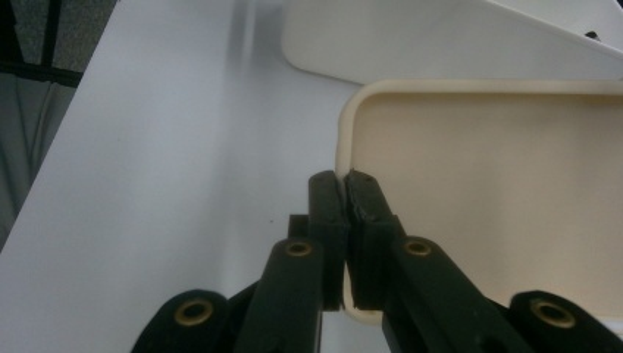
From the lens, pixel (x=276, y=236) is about 180 millimetres away.
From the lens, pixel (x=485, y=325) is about 49 millimetres away.
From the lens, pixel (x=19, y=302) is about 133 millimetres away.
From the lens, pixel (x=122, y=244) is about 154 millimetres away.
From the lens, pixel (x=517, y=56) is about 223 millimetres away.
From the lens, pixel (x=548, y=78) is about 241 millimetres away.
